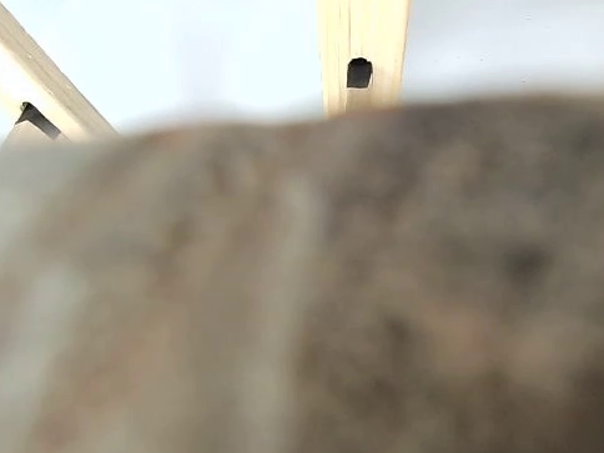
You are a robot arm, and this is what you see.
Question: Compute the depth of the spot at pixel (191, 370) in camera coordinates. I need it in centimetres. Digits only.
Answer: 7.7

Question: What depth does the camera see the spot at pixel (34, 270) at, in centimetres? Digits only.
Answer: 9.8

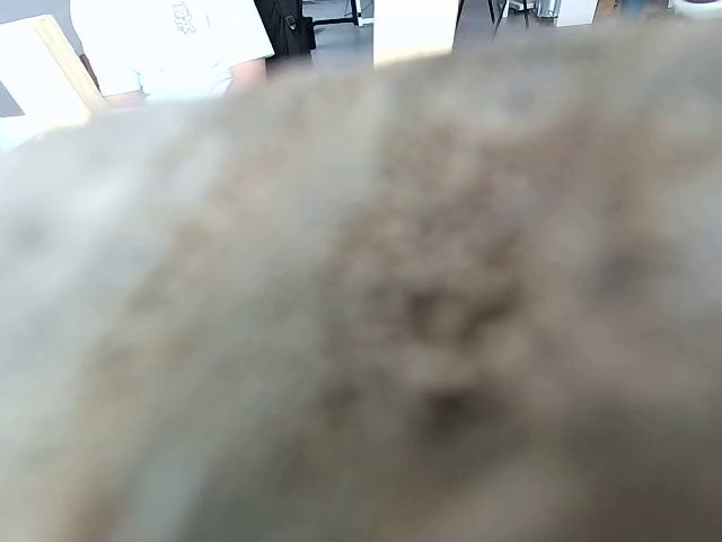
Question: Compute the depth of the spot at pixel (81, 265) in camera coordinates. I need it in centimetres. Digits only.
Answer: 6.5

Question: What depth does the camera see the spot at pixel (542, 306) at, in centimetres? Digits only.
Answer: 4.4

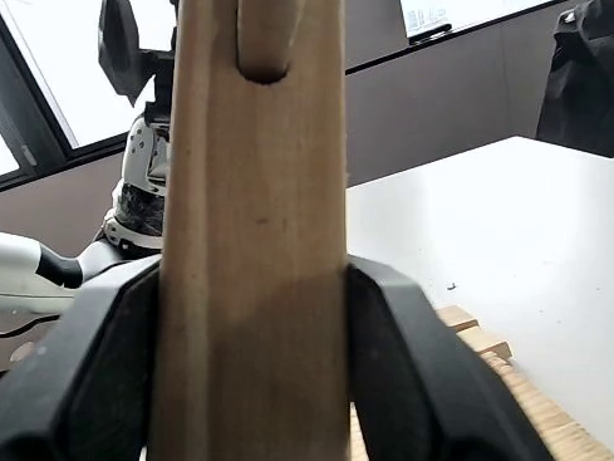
Question: Compute the depth of the spot at pixel (502, 217) in camera coordinates. I need it in centimetres. Digits only.
Answer: 60.7

Question: What depth does the camera see the spot at pixel (29, 186) at, in centimetres? Digits only.
Answer: 139.9

